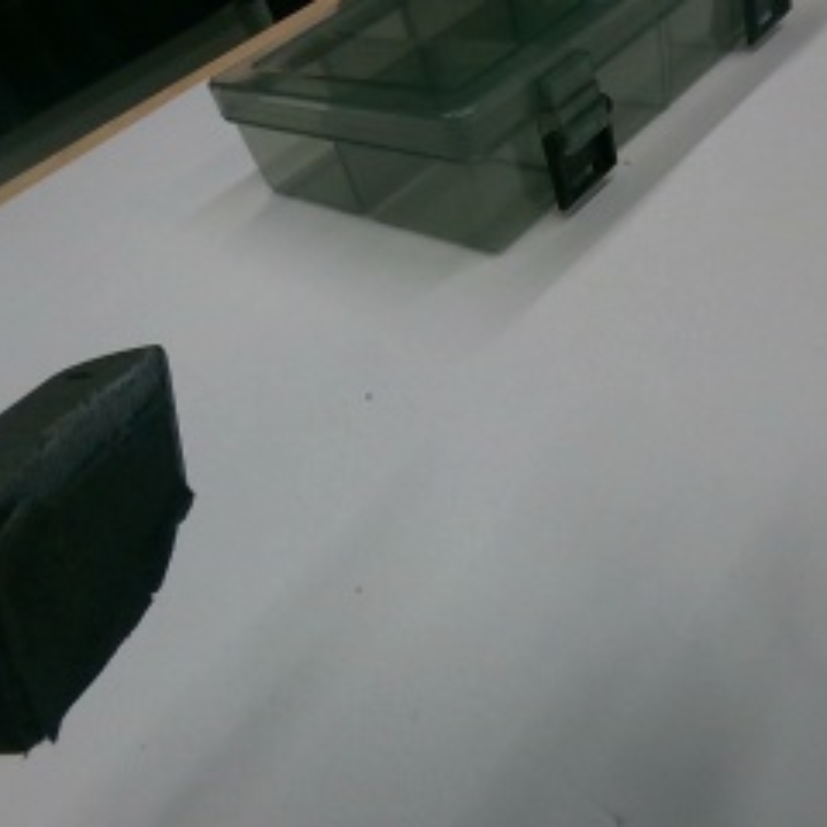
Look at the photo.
**Question:** Trimming one side off the image so that the black latch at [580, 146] is cut out, which side goes, the left or right? Return JSON.
**Answer:** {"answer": "right"}

**Question:** Would someone who claims the black latch lies left of the image centre be mistaken? Return JSON.
**Answer:** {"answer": "yes"}

